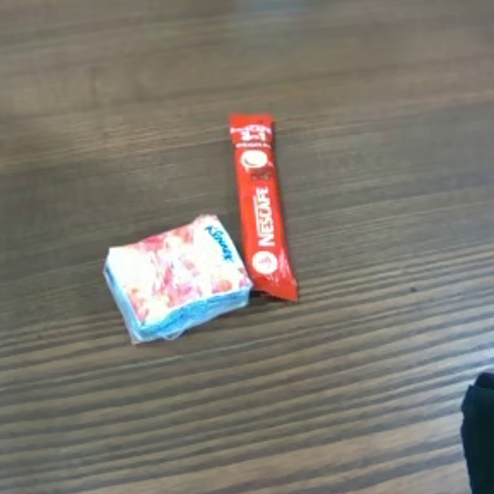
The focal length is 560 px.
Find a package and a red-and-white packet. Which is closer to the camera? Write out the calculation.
Package: pixel (175, 276), depth ≈ 30.4 cm
Red-and-white packet: pixel (252, 125), depth ≈ 40.7 cm
Compare the depths: 30.4 < 40.7
Closer to the camera: package
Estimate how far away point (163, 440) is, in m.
0.280
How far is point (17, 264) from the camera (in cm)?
33.5
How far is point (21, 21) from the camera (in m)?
0.482
